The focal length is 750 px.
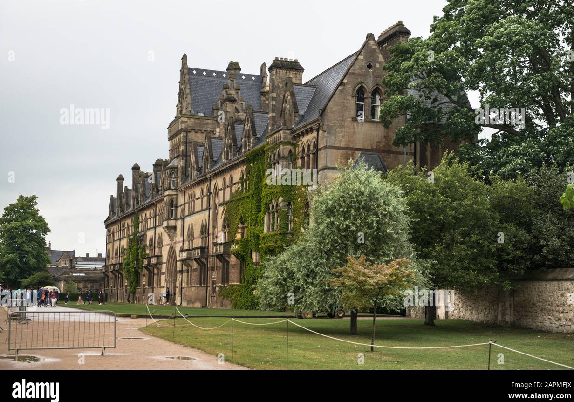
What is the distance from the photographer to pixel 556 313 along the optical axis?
32.2m

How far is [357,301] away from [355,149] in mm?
19473

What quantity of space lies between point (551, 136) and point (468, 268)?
332 inches

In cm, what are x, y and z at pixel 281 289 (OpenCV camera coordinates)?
(-23, 377, 3170)

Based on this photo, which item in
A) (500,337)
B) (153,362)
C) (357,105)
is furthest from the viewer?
(357,105)

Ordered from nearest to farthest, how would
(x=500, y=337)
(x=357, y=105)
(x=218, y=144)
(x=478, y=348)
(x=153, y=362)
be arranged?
(x=153, y=362)
(x=478, y=348)
(x=500, y=337)
(x=357, y=105)
(x=218, y=144)

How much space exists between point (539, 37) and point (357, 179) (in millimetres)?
13477

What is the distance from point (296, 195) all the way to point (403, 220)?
15702 mm

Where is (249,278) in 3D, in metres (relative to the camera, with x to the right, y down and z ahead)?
(-2.62, 5.43, 52.31)

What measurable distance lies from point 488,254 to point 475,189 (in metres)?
3.30

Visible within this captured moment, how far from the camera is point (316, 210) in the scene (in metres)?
32.6

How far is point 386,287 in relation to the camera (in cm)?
2625

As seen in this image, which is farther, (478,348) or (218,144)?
(218,144)

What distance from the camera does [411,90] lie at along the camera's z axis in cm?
4944

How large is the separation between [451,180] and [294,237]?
13.1 m

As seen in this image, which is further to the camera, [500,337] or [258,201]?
[258,201]

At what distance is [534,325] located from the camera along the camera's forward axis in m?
33.8

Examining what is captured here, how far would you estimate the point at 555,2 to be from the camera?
1573 inches

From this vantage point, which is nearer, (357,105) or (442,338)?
(442,338)

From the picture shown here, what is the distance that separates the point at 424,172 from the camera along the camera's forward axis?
37.3 m

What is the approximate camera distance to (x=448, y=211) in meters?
33.6

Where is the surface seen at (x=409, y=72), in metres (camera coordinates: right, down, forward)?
(7.08, -7.39, 43.10)

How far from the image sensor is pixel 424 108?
4366 cm
